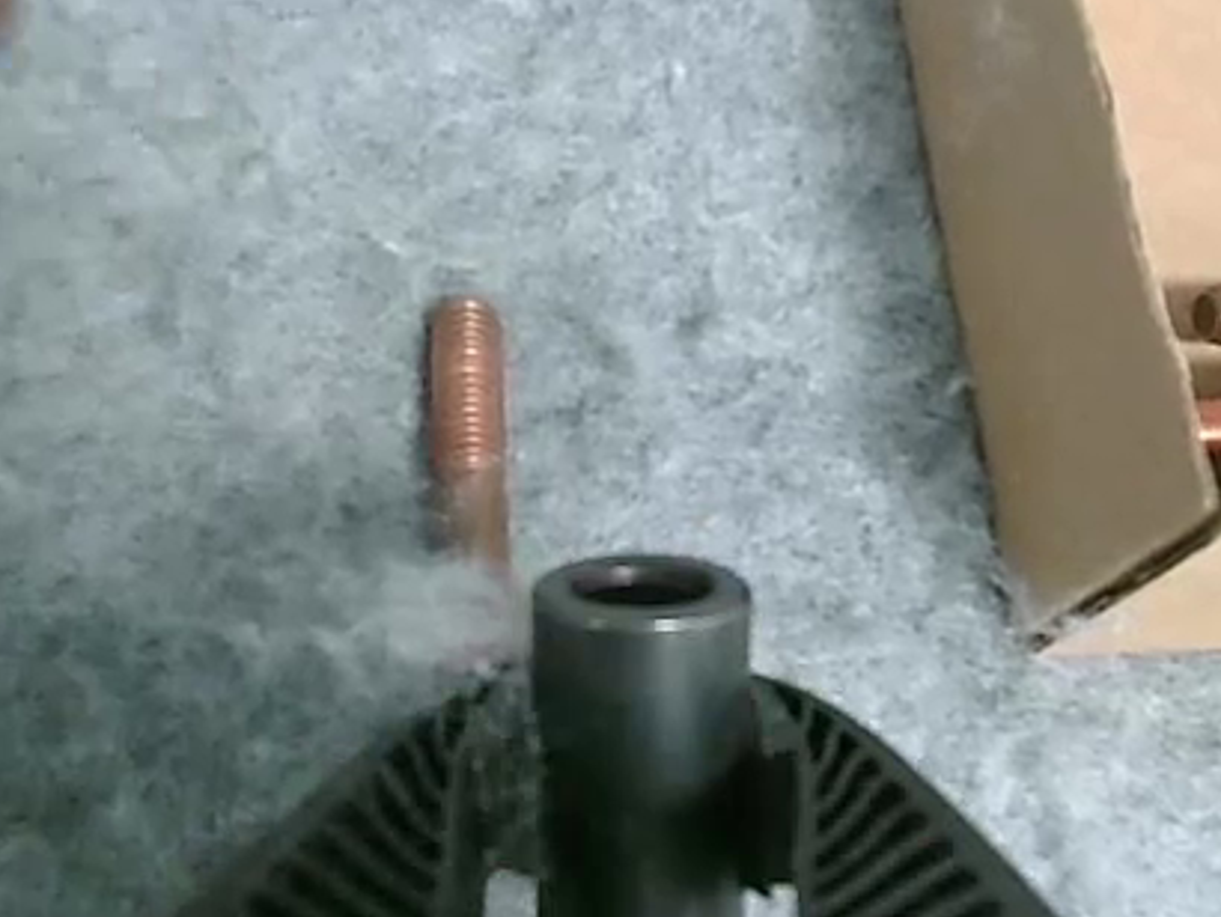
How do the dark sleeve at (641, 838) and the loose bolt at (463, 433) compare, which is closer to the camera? the dark sleeve
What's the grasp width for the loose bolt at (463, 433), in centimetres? 1.1 centimetres
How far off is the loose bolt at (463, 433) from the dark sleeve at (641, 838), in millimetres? 72 millimetres
